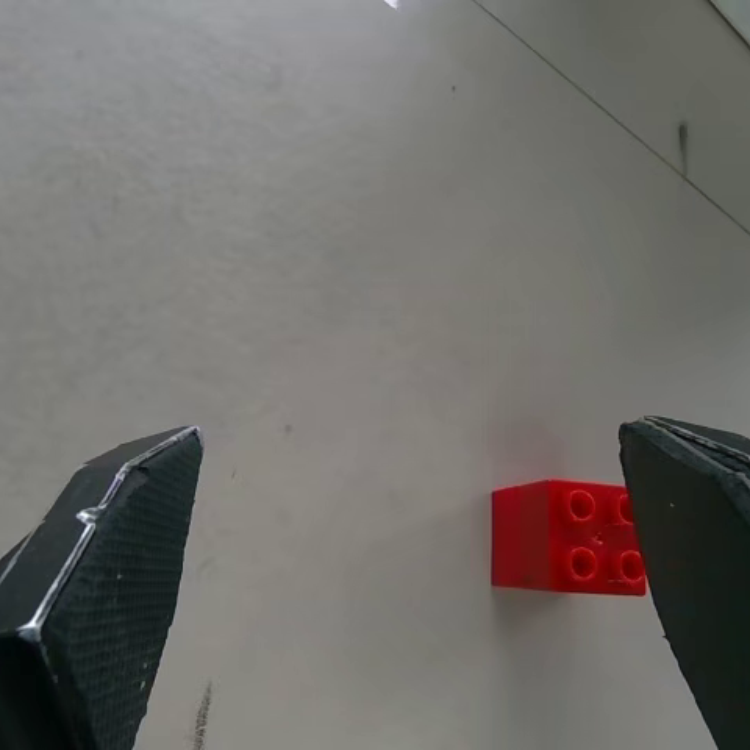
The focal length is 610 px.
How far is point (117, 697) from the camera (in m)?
0.068
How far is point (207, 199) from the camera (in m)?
0.194
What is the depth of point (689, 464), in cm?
7.9
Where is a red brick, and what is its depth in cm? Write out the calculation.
Pixel: (569, 536)
Opposite edges: (568, 480), (568, 592)
Span in the image = 592 - 480 = 112 px
Actual span ~ 3.1 cm
Distance = focal length * actual span / span in the image = 610 * 3.1 / 112 = 16.9 cm
